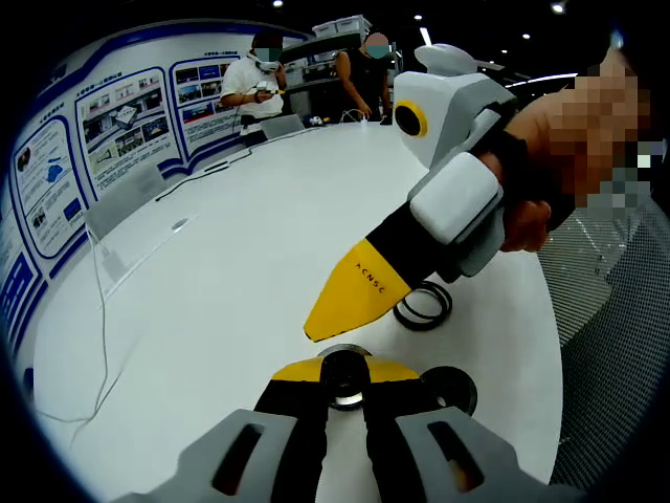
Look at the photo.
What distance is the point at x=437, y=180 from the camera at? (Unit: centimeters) Roughly 6.8 centimeters.
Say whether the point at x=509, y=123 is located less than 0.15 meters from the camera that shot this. Yes
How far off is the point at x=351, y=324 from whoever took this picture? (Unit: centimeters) Roughly 8.0 centimeters from the viewpoint.
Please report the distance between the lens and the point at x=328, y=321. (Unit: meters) Maybe 0.082 meters.
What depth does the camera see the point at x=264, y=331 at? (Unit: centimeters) Roughly 17.1 centimeters from the viewpoint.
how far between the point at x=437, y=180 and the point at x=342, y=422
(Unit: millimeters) Roughly 140 millimeters.
